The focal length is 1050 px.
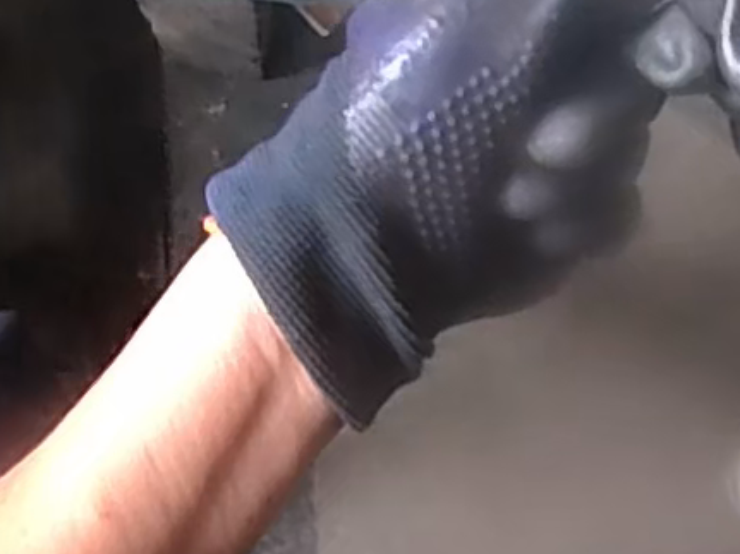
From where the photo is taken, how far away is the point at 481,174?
9.39 inches

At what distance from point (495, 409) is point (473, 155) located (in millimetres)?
484

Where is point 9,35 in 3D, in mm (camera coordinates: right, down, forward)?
(-241, -161, 669)

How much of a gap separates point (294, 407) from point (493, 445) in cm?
47.1

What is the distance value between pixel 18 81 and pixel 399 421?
33.7cm

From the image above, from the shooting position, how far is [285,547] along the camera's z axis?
0.701 m

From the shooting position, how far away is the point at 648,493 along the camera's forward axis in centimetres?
71.2

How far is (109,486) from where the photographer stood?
0.783 feet

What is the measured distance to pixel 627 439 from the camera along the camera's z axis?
71.0cm

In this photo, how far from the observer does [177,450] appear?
0.791 feet

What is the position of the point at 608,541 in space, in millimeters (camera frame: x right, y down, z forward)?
(150, 170, 714)

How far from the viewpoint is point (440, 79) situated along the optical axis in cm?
22.9

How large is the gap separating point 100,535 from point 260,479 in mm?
40

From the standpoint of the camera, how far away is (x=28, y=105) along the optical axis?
2.241 feet

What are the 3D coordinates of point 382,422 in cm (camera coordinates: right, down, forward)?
(0.5, 9.3, 68.5)

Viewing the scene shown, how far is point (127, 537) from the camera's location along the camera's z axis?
0.239m

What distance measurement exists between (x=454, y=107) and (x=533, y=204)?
3.4cm

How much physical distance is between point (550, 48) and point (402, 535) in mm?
514
